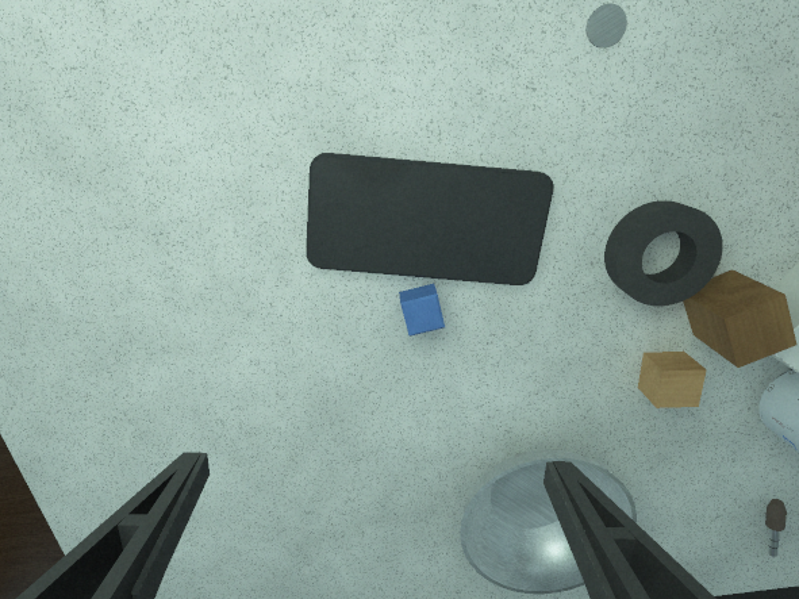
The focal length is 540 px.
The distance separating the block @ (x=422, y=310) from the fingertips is 24.9 centimeters.
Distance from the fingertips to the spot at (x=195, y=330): 30.3 centimeters.
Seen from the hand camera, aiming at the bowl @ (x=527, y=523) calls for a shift down.
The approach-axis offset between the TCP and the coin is 26.2 centimeters.
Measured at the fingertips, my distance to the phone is 25.6 centimeters.
